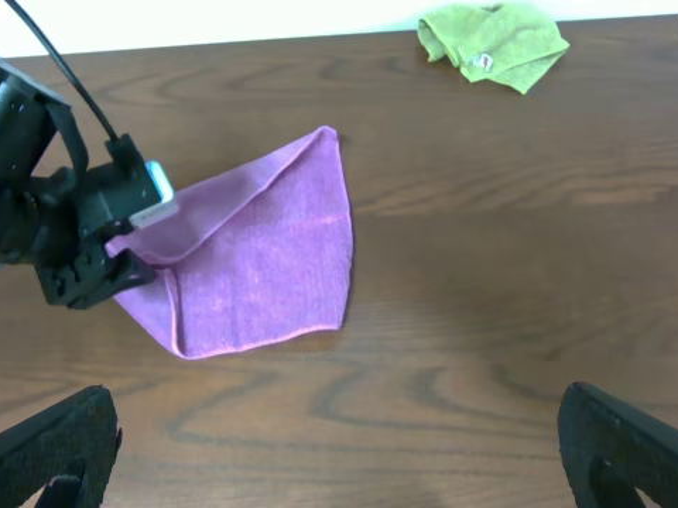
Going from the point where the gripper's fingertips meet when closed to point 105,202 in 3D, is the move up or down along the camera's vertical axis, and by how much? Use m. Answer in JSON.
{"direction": "up", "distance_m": 0.075}

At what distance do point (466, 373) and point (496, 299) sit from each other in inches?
3.39

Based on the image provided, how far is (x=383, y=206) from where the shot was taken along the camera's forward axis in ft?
1.766

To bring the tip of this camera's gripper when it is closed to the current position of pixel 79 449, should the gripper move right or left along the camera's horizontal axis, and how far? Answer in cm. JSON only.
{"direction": "left", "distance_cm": 4.5}

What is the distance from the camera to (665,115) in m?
0.598

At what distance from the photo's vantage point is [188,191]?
1.819 feet

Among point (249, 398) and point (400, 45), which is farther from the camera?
point (400, 45)

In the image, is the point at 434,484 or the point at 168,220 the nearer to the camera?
the point at 434,484

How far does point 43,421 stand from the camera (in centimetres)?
7.4

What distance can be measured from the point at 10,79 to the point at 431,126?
0.467 metres

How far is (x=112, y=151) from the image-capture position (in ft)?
1.156

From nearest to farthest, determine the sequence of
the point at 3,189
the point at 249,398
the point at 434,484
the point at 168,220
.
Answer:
the point at 3,189 < the point at 434,484 < the point at 249,398 < the point at 168,220

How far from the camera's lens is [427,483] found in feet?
1.281

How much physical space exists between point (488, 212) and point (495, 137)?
0.394 ft

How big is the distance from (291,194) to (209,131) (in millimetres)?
161

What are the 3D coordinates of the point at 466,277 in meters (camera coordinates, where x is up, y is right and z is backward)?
(-0.025, 0.135, -0.488)

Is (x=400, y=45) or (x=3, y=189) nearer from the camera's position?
(x=3, y=189)

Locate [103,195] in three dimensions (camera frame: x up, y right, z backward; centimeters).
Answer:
(4.6, -18.4, -35.4)

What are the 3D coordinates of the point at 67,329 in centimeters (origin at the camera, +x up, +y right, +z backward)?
(-7.9, -28.5, -47.2)

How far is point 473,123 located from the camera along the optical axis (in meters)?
0.601

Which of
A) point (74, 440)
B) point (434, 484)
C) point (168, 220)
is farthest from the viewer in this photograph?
point (168, 220)

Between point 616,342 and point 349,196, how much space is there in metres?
0.316

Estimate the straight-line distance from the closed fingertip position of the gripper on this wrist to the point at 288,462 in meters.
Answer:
0.344

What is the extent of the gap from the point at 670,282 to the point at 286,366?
1.325 ft

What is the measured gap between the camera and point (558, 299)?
472mm

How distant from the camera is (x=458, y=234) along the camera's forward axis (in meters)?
0.516

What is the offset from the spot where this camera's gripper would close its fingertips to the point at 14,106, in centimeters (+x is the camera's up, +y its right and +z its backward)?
(12.2, -19.1, -17.1)
